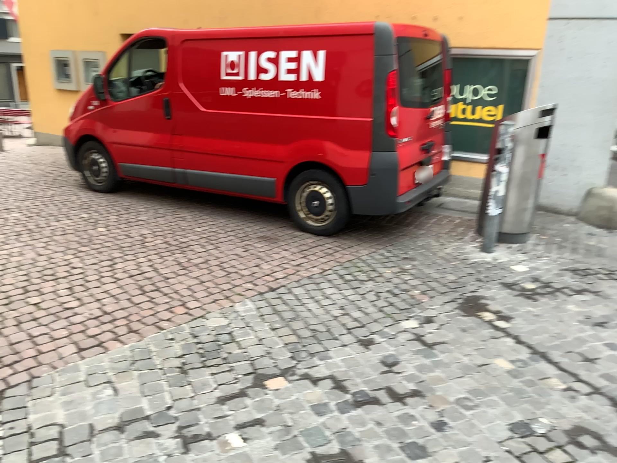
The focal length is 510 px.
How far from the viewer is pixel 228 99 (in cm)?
493

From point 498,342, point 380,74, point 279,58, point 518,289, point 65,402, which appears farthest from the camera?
point 279,58

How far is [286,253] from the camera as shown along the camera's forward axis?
441 cm

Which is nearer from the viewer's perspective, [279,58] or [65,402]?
[65,402]

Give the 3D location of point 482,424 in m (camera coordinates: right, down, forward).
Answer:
(0.80, 0.87, 2.30)

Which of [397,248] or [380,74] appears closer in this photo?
[380,74]

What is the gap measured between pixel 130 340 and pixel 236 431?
1.04 meters

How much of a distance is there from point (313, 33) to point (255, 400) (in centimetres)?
319

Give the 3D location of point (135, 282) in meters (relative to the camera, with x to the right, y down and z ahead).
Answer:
(-1.22, 0.36, 3.71)

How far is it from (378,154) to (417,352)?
206cm

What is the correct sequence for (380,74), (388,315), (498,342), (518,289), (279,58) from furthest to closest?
(279,58)
(380,74)
(518,289)
(388,315)
(498,342)

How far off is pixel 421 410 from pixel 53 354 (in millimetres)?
1924

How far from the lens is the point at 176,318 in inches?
125

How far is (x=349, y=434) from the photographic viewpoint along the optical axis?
220cm

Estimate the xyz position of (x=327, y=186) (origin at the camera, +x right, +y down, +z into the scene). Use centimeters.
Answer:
(22, -42, 469)

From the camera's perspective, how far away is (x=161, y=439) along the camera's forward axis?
2.14m

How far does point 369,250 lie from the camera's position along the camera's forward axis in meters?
4.58

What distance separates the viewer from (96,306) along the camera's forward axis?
3312 mm

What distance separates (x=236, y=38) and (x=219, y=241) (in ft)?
6.18

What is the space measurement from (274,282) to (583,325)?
2.11 m

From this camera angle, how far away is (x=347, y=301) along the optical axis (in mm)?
3537

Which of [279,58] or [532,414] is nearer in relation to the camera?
[532,414]

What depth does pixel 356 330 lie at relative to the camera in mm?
3125
